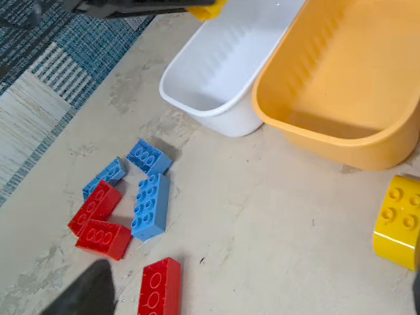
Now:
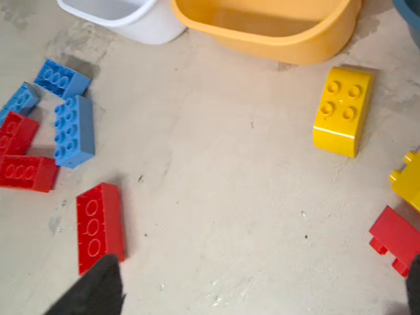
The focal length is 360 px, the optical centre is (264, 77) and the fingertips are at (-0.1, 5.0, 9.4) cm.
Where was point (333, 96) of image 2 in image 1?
[394, 203]
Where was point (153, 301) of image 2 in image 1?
out of view
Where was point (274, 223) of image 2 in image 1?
out of view
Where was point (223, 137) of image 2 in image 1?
[284, 231]
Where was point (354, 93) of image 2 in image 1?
[415, 202]
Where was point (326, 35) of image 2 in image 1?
[389, 142]
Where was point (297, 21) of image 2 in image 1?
[362, 127]
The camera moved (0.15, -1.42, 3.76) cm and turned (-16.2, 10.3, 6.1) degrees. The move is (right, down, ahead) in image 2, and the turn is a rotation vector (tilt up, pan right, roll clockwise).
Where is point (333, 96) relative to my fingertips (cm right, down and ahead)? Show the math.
Same point in image 1: (394, 203)
Lens distortion: small, but non-square pixels can throw off triangulation
Estimated depth ≈ 27.0 cm
Right of the camera = (x - centre x) × depth / focal length = (333 - 264) × 27.0 / 360 = 5.2 cm
Down from the camera = (y - centre y) × depth / focal length = (96 - 77) × 27.0 / 360 = 1.4 cm
From the fingertips = (right, down, depth) - fingertips = (5.2, 1.4, 27.0) - (-0.1, 5.0, 9.4) = (5.3, -3.6, 17.6) cm
Is that point where the fingertips would close? no
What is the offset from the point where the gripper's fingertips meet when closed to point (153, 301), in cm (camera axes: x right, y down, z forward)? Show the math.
Same point in image 1: out of view, so can't triangulate
Estimated depth ≈ 28.5 cm
Right of the camera ≈ -8.8 cm
Down from the camera ≈ 16.6 cm
From the fingertips = (right, down, depth) - fingertips = (-8.8, 16.6, 28.5) - (-0.1, 5.0, 9.4) = (-8.7, 11.6, 19.1) cm
Is that point where the fingertips would close? no
